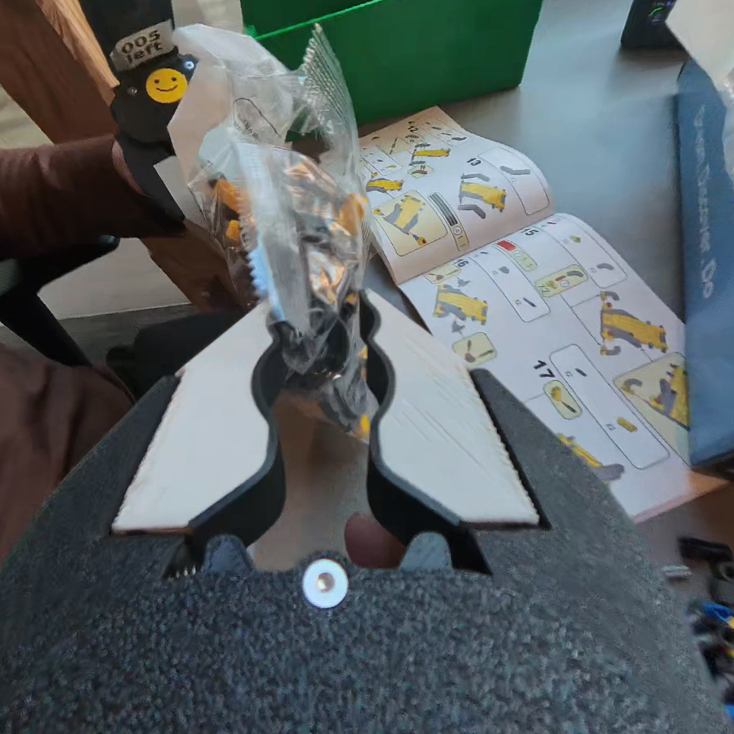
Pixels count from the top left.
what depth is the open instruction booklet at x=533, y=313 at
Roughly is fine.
10 inches from the camera.
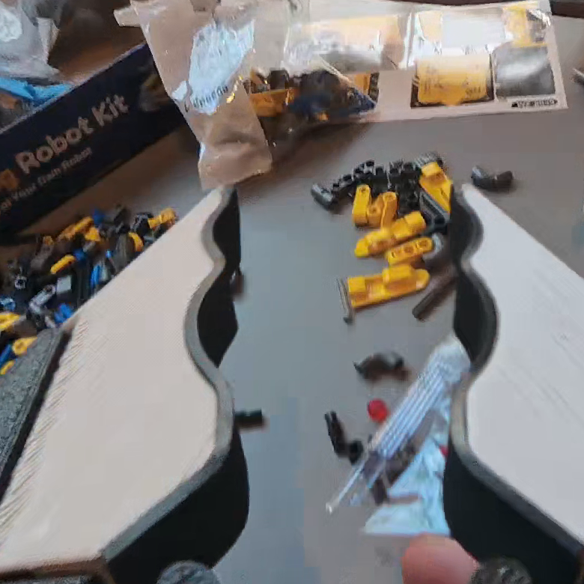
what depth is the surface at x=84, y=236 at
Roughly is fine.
14 inches from the camera.
